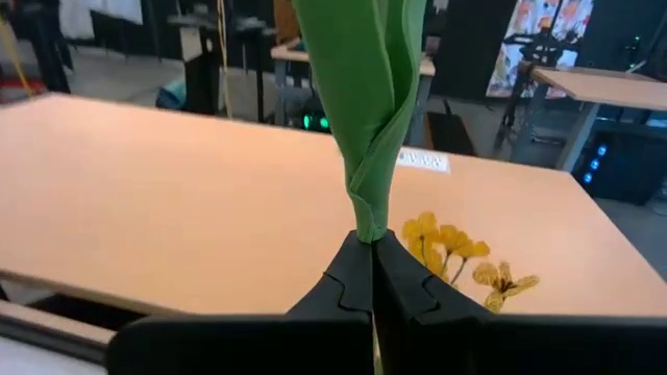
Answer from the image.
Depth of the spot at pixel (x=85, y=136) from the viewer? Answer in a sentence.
Seen from the camera, the spot at pixel (x=85, y=136) lies at a depth of 95.3 centimetres.
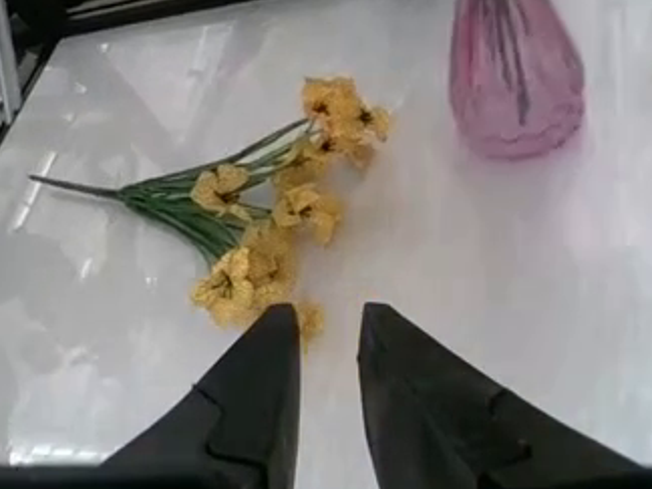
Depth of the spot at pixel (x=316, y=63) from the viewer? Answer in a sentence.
Seen from the camera, the spot at pixel (x=316, y=63) lies at a depth of 46.5 centimetres.
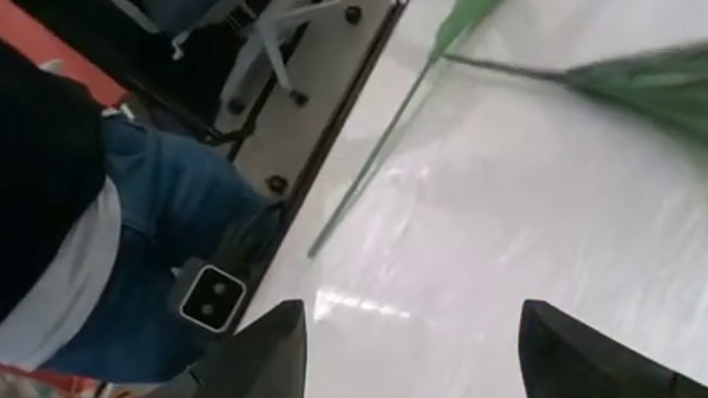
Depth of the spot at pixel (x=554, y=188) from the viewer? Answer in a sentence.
Seen from the camera, the spot at pixel (x=554, y=188) lies at a depth of 32.4 centimetres.
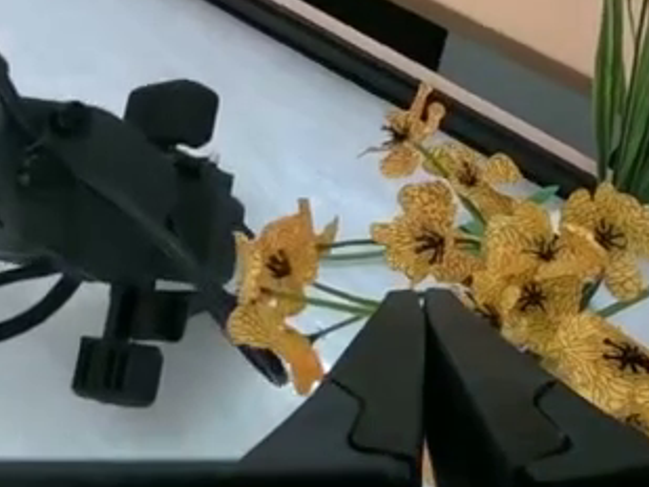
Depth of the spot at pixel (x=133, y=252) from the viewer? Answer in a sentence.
Seen from the camera, the spot at pixel (x=133, y=252) lies at a depth of 29.1 centimetres.
